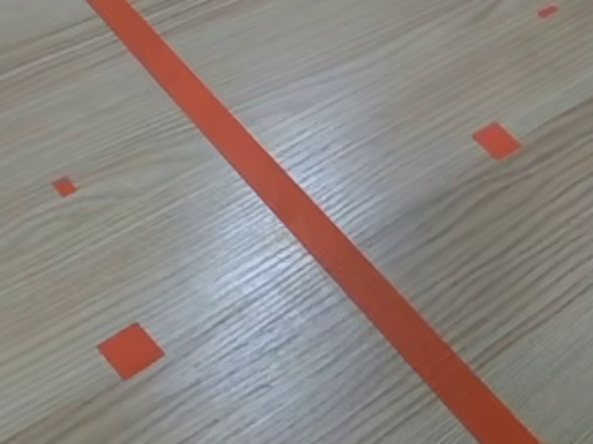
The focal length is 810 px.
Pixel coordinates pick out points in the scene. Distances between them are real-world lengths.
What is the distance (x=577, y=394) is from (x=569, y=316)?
0.119ft

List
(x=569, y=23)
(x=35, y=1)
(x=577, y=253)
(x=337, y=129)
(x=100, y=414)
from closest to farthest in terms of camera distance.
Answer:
(x=100, y=414) → (x=577, y=253) → (x=337, y=129) → (x=35, y=1) → (x=569, y=23)

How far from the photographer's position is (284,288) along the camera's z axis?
35.2 cm

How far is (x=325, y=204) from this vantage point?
1.253 feet

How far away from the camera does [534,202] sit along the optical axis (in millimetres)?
399

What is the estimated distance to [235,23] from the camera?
0.45 meters

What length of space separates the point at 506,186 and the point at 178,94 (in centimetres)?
17.1

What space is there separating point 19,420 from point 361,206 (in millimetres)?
179

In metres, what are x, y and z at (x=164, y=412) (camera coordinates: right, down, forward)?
(-0.051, 0.073, 0.311)

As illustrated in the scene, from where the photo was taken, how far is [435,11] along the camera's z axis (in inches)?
18.85

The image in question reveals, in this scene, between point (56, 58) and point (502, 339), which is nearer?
point (502, 339)

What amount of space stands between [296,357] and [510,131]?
17.8 cm

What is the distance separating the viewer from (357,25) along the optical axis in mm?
463

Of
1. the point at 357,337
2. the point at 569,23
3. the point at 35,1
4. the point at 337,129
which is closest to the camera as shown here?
the point at 357,337

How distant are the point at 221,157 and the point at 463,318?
0.442 ft

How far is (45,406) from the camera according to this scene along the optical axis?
306 millimetres

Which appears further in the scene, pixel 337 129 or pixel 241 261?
pixel 337 129

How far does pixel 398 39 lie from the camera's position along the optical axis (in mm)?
459

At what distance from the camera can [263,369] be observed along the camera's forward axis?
1.075 ft

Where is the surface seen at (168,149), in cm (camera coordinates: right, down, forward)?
(-6.3, -3.6, 39.0)

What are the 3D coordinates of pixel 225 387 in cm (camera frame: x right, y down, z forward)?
(-2.9, 6.5, 32.1)

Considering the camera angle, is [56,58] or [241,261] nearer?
[241,261]

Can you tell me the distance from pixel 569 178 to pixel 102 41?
0.25m
